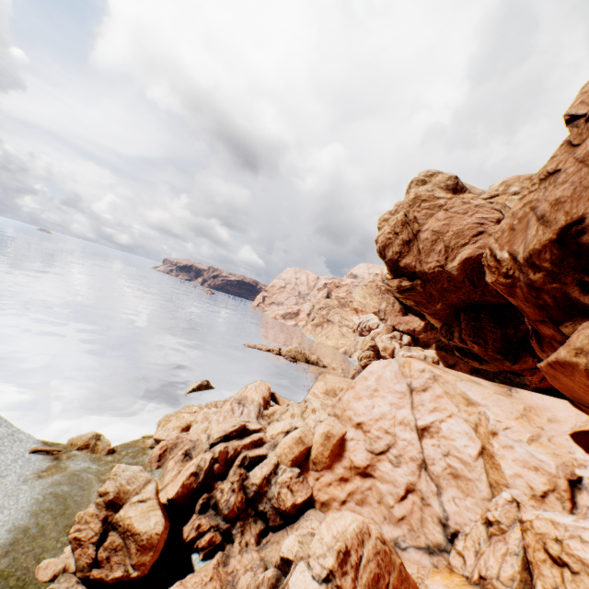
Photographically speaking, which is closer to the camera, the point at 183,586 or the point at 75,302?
the point at 183,586

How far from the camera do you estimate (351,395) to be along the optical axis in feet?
47.8

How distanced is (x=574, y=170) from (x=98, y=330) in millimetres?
47968

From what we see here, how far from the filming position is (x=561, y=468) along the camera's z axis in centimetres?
945

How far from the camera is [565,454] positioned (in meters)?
9.73

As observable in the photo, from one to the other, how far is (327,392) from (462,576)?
9.67m

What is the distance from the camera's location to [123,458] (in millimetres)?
16953

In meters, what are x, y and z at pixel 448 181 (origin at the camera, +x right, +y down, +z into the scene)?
(26.66, -19.50, 50.94)

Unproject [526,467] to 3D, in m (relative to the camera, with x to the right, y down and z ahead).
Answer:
(7.76, 5.76, 9.84)

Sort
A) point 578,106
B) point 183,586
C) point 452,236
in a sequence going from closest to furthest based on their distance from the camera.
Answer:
1. point 183,586
2. point 578,106
3. point 452,236

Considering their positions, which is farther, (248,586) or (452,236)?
(452,236)

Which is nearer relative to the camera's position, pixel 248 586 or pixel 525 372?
pixel 248 586

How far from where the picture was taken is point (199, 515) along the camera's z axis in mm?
12547

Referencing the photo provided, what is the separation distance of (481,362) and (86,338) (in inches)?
2154

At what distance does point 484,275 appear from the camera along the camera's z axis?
118ft

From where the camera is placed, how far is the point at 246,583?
10133 mm

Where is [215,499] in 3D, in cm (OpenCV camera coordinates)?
(-347, 902, 1298)

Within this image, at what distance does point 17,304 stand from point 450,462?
53.7m

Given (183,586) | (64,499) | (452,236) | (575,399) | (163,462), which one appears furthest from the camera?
(452,236)

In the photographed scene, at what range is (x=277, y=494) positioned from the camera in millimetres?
13039

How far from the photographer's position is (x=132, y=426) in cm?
2109

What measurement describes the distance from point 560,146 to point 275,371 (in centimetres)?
4127

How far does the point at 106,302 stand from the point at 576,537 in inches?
2711
